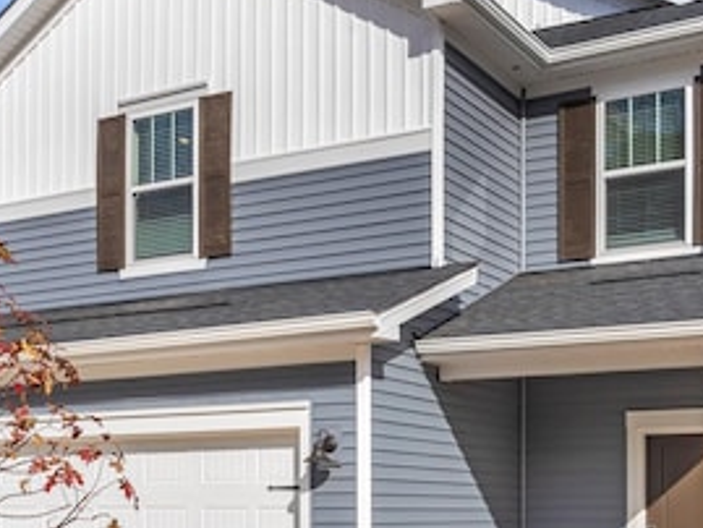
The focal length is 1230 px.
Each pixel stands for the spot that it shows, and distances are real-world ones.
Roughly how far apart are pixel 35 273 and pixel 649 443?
6.26 meters

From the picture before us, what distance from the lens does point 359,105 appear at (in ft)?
34.8

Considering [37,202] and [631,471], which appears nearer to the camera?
[631,471]

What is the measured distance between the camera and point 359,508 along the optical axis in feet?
29.0

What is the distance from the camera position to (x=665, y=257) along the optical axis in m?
10.7

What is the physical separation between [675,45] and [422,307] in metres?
3.47

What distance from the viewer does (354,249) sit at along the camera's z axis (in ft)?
34.5

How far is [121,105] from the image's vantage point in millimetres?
12034

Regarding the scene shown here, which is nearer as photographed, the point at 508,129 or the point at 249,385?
the point at 249,385

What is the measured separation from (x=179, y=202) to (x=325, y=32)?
2.16 m

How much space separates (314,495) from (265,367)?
107cm

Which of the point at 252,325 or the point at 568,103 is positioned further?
the point at 568,103

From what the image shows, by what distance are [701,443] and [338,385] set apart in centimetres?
341

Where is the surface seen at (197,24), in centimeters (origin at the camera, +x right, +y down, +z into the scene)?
(-144, -223, 1164)

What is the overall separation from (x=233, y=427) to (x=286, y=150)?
267 centimetres

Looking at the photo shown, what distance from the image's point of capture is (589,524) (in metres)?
10.6

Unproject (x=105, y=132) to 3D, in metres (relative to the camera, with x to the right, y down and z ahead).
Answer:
(-2.38, -1.27, 12.05)

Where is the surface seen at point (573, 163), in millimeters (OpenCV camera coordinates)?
(2032, -918, 11228)

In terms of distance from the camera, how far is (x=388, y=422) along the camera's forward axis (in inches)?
360

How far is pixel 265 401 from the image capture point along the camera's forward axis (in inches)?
373

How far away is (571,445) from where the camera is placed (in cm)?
1081
